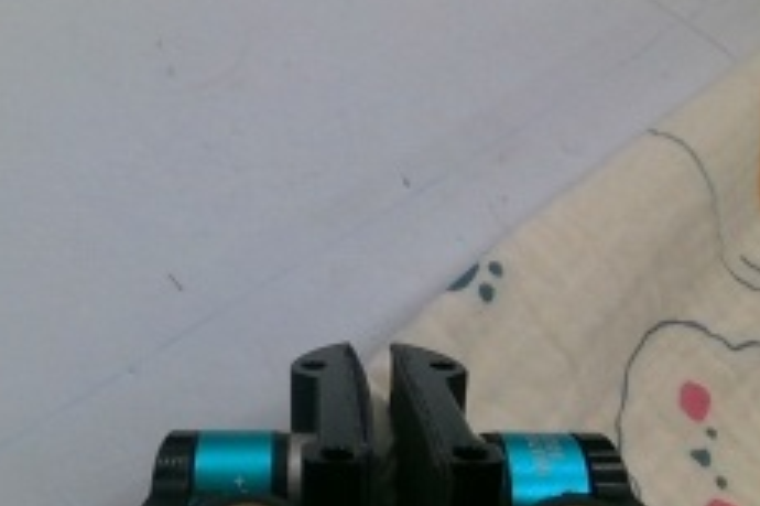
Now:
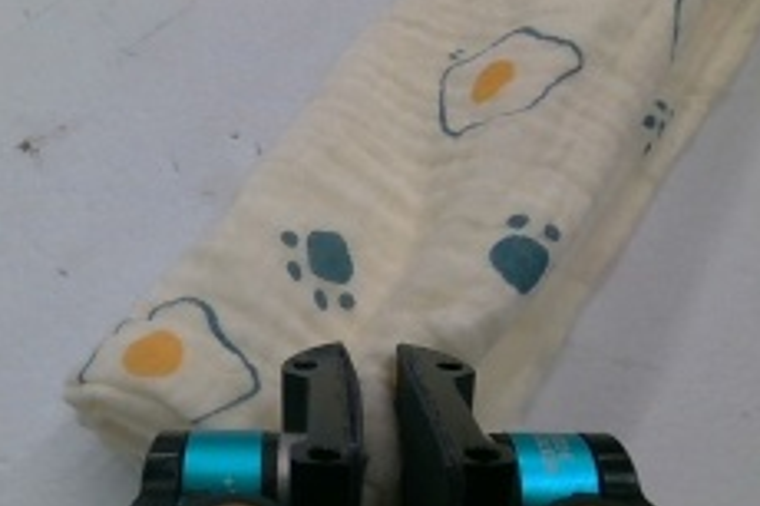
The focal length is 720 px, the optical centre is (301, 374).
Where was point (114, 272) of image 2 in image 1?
out of view
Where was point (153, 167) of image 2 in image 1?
hidden
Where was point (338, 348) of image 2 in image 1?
moved
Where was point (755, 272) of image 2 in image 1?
out of view
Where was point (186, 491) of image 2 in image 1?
on the gripper
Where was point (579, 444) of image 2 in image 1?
on the gripper
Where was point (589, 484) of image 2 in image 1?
on the gripper
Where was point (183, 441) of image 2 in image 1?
on the gripper
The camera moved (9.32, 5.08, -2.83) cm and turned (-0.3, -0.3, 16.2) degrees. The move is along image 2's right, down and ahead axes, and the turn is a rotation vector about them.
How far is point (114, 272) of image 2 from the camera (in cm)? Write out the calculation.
Match in image 1: out of view, so can't triangulate
Depth ≈ 15.7 cm
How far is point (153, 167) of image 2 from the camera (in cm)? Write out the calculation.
Match in image 1: hidden, so can't triangulate
Depth ≈ 17.4 cm
